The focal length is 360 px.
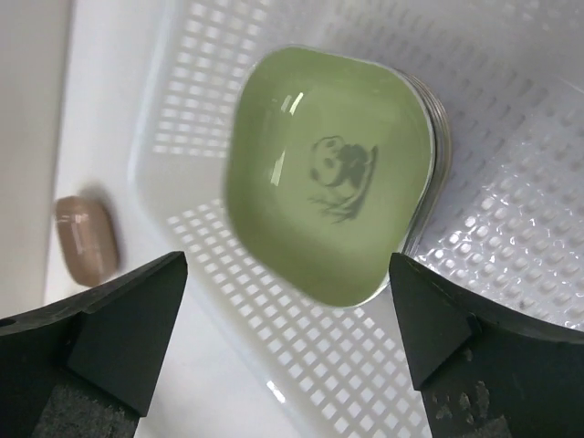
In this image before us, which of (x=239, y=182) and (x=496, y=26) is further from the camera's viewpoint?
(x=239, y=182)

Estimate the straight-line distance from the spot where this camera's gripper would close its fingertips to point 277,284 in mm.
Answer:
124

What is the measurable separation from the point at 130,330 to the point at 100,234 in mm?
480

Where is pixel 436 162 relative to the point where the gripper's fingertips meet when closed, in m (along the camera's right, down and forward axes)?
(0.080, -0.048, 0.045)

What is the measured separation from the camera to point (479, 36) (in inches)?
8.09

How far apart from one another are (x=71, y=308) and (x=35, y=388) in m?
0.02

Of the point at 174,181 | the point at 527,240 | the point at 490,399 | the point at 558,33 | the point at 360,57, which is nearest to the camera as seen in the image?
the point at 490,399

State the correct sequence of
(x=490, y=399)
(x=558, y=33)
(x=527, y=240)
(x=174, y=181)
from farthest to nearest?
(x=174, y=181) → (x=527, y=240) → (x=558, y=33) → (x=490, y=399)

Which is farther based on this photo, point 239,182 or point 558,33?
point 239,182

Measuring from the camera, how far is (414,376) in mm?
118

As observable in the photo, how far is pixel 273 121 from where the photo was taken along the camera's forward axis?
25.7 cm

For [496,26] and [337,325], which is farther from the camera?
[337,325]

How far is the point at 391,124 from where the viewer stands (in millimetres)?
222

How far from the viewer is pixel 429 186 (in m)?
0.19

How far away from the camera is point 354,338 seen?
258 mm

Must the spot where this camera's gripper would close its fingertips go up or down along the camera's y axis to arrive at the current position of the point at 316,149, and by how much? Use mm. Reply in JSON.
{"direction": "up", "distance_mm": 67}

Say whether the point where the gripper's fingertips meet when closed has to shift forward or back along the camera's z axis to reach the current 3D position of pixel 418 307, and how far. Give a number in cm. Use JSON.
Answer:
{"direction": "back", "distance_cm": 3.5}

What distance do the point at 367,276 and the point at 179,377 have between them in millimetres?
395

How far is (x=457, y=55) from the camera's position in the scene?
214mm

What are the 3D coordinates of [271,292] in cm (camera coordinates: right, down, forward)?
(-2.1, 5.6, 26.3)

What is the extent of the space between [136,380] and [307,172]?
0.616 ft

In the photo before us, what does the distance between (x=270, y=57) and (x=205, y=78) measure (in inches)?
2.38

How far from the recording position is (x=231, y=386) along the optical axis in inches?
16.94

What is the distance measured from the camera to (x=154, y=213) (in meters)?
0.28

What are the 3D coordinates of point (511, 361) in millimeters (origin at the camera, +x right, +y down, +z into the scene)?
(38, 26, 64)

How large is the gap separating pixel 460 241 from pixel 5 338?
235 millimetres

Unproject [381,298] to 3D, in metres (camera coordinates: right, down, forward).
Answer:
(0.064, 0.064, 0.279)
